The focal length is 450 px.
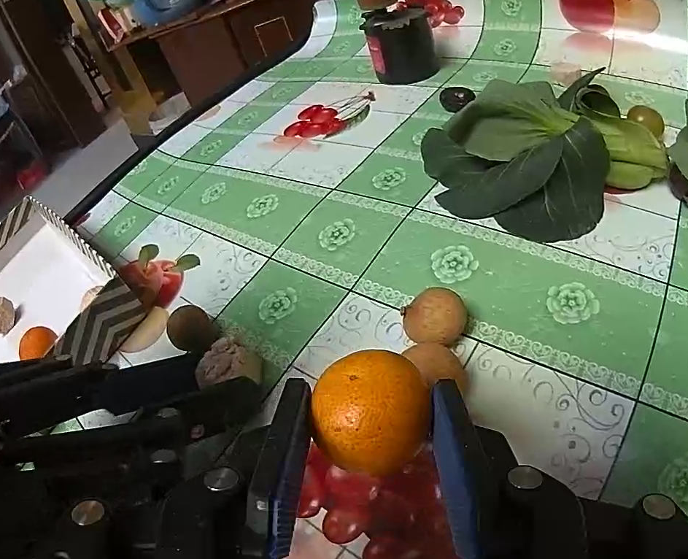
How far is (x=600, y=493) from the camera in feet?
0.391

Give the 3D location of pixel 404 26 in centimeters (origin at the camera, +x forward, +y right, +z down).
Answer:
(31.7, 4.7, -20.2)

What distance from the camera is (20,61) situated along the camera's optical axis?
2809 millimetres

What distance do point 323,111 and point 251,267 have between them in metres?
0.176

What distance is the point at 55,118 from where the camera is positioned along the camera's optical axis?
9.857ft

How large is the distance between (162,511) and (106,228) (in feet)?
1.099

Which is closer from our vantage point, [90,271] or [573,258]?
[573,258]

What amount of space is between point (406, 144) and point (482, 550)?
0.263 m

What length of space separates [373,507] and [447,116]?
0.259 metres

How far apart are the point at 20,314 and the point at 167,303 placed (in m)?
0.156

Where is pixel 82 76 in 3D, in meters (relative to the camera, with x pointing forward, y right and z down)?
(3.449, -2.518, -1.927)

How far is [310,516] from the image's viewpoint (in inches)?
5.79

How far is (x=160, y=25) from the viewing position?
1.358m

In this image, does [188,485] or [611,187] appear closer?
[188,485]

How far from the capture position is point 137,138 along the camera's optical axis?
2194mm

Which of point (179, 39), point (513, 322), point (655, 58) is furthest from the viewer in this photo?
point (179, 39)

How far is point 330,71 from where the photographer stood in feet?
1.387

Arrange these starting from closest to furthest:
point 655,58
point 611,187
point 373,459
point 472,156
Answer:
point 373,459, point 611,187, point 472,156, point 655,58

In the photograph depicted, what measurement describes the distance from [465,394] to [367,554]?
0.228 ft

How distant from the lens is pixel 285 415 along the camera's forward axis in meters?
0.099

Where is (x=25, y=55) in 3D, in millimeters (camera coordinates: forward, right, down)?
(2544, -2522, -1747)

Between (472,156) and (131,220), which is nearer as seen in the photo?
(472,156)

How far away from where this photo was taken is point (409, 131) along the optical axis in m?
0.298
